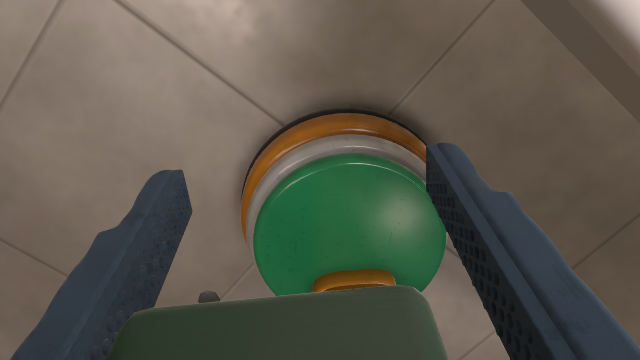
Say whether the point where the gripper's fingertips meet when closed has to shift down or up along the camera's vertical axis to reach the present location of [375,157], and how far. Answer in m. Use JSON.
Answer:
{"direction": "up", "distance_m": 0.038}

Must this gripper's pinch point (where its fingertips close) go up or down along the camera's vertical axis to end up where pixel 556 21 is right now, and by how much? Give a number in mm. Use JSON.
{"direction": "up", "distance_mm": 86}

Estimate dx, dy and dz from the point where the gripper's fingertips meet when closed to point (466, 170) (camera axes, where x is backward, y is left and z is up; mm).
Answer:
(25, -47, 2)

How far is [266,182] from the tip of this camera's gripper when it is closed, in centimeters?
71.3

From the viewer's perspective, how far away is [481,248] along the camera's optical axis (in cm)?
11.4

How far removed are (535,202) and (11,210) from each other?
113.8 centimetres

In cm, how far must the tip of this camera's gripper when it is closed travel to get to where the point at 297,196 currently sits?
67.3

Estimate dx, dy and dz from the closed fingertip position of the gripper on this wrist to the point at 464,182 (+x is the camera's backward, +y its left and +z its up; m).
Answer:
(0.032, -0.044, -0.001)

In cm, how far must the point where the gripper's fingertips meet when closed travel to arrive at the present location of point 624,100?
24.0

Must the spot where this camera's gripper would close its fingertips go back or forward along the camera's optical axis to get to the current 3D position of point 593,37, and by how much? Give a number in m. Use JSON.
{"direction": "forward", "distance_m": 0.071}

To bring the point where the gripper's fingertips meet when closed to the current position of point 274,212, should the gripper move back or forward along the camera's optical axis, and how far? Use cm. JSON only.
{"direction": "forward", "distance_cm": 68.4}

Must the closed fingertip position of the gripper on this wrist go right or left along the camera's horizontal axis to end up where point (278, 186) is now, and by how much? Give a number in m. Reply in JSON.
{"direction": "left", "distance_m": 0.066}

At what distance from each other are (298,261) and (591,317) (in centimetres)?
82.6

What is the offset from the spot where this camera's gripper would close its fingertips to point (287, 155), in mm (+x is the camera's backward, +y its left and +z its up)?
(-707, 53, 43)

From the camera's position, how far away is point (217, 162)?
1026 mm

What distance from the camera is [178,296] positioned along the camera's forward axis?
46.23 inches

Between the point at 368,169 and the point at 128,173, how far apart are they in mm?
523

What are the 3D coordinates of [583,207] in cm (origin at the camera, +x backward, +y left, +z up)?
(-109.9, -58.6, -6.1)

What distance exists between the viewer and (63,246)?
1.104 m

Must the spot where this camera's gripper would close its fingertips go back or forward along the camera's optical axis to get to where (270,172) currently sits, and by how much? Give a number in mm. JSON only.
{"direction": "forward", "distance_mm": 709}
